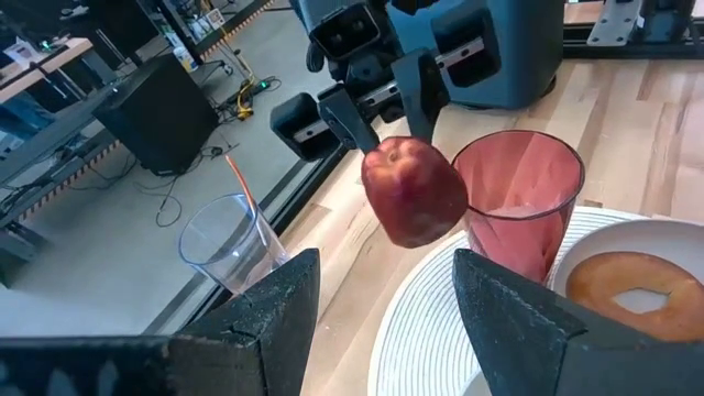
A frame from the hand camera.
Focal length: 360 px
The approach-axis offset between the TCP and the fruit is 9.0cm.
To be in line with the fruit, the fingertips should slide 2.2cm to the right.
